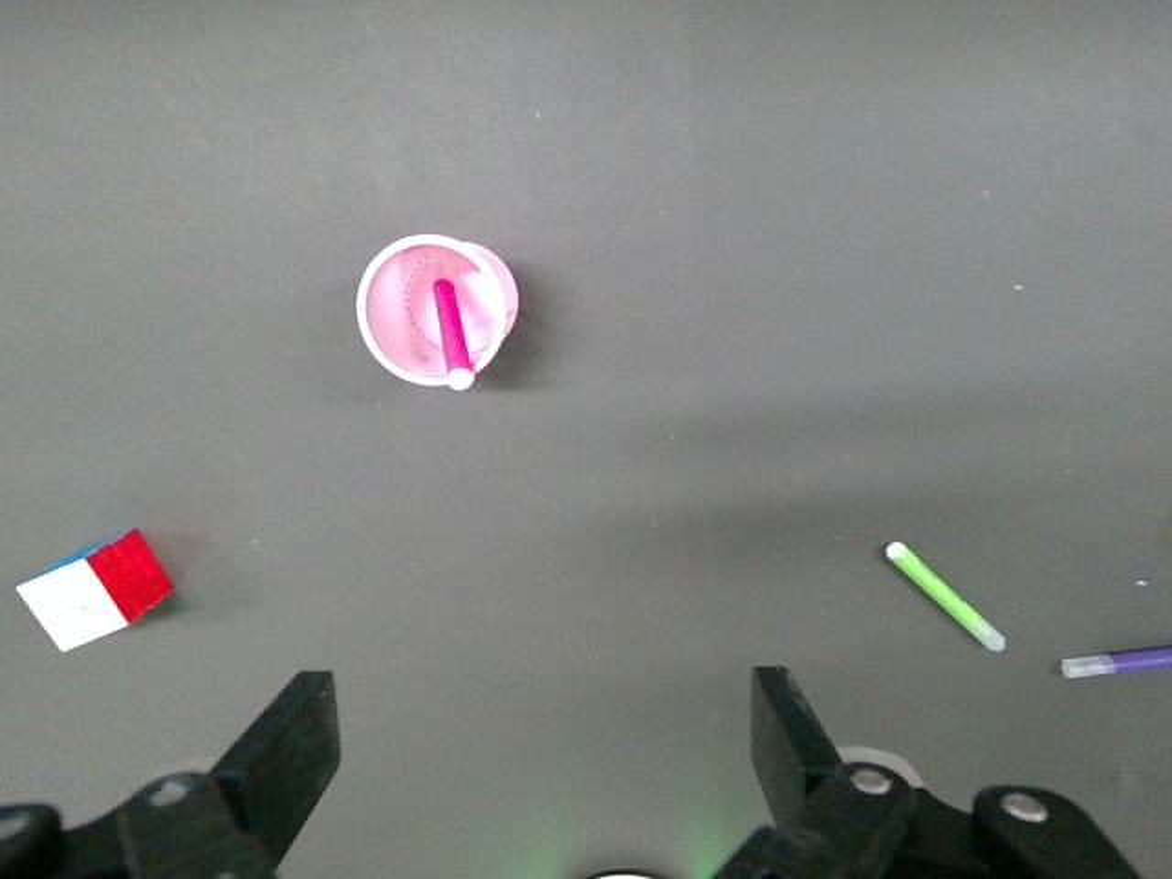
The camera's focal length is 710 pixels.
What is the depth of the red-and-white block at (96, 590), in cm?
52.8
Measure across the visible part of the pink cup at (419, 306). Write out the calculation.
Physical span ≈ 9.4 cm
Endpoints: (358, 291), (510, 330)
Span in the image = √((510 − 358)² + (330 − 291)²) = 157 px
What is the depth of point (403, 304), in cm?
50.7
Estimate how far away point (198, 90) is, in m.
0.486
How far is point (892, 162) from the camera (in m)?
0.493
